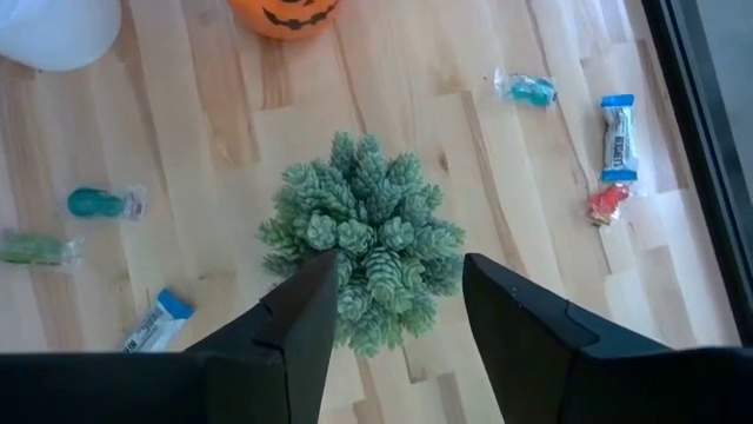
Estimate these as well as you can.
Question: What is the Euclidean distance from the gripper fingertips to the teal candy at x=92, y=201?
1: 116 in
2: 56 in
3: 13 in
4: 27 in
Answer: 3

Question: Do we move right or left to line up with the spiky green potted plant at x=357, y=204?
1: left
2: right
Answer: 1

Question: how far away is the spiky green potted plant at x=357, y=204 from the camera in this shot
1: 18 in
2: 10 in
3: 5 in
4: 3 in
Answer: 2

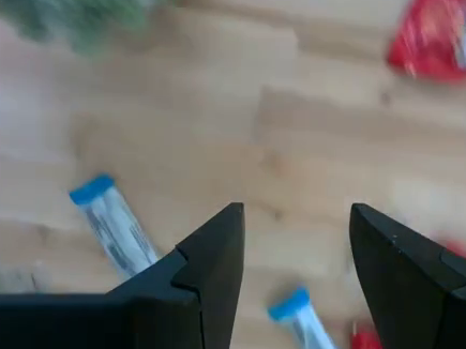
Question: What is the Euclidean distance from the gripper fingertips to the red packet at x=438, y=25?
1: 38 in
2: 82 in
3: 18 in
4: 8 in
Answer: 4

